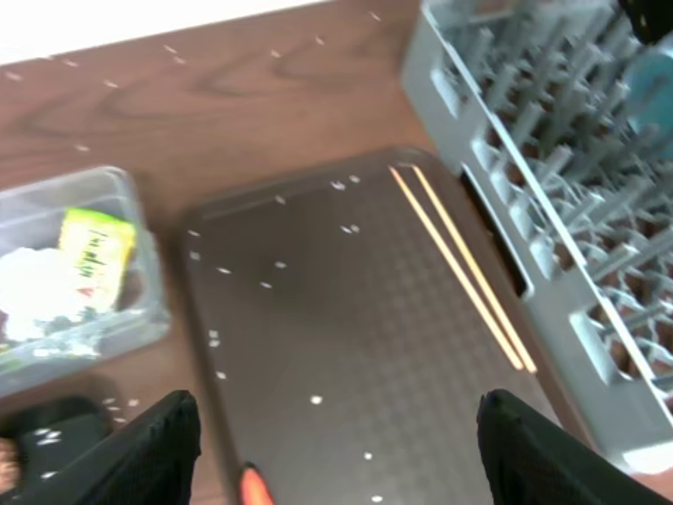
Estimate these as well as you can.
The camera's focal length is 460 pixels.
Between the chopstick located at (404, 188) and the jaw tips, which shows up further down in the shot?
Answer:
The jaw tips
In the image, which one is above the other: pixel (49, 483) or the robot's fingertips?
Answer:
The robot's fingertips
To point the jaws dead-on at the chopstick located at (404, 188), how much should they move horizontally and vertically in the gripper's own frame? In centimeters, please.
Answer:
Right 6.7 cm; down 8.0 cm
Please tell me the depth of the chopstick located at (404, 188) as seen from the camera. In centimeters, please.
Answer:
48.6 cm
